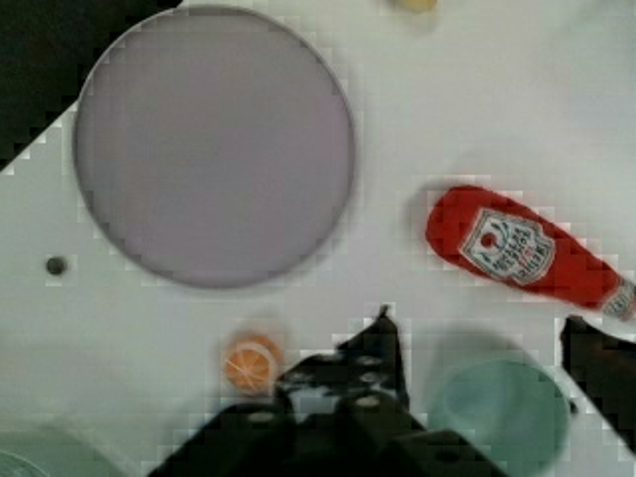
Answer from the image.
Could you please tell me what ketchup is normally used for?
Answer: Adding flavour to food.
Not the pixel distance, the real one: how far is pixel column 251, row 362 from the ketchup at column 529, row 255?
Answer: Straight line: 0.270 metres.
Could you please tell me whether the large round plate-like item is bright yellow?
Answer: No, it's greyish purple.
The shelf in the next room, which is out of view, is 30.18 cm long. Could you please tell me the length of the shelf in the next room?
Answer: 30.18 cm
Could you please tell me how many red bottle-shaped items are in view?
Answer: There is one red bottle-shaped item.
